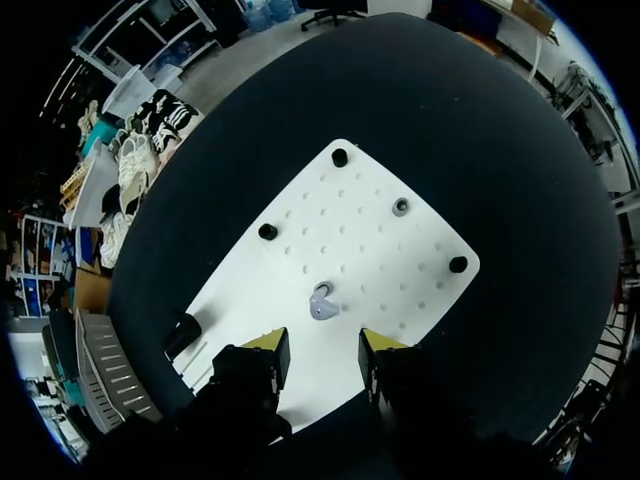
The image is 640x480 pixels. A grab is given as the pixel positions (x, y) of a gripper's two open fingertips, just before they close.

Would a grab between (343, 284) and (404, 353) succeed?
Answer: No

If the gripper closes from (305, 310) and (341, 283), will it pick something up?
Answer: Yes

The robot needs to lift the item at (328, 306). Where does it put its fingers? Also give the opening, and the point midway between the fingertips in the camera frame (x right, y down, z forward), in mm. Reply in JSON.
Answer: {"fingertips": [[304, 315], [345, 282]], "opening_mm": 38, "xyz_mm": [0, 34, 143]}

